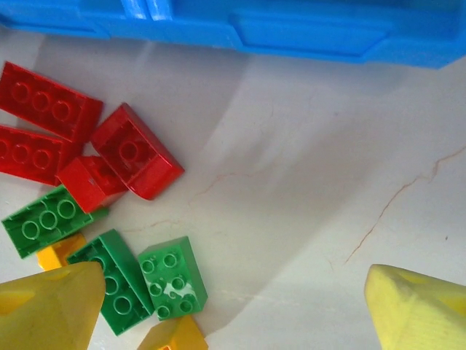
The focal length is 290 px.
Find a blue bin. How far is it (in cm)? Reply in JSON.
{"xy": [421, 33], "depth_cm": 12.5}
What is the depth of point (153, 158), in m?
0.181
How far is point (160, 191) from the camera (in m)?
0.196
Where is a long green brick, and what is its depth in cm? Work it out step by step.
Location: (127, 305)
Edge pixels: (90, 242), (140, 320)
Apparent size = √((140 - 90)² + (320 - 242)²) = 93 px
Physical size ≈ 6.2 cm
Distance = focal length × physical size / apparent size = 290 × 6.2 / 93 = 19.3 cm
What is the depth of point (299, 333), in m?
0.199
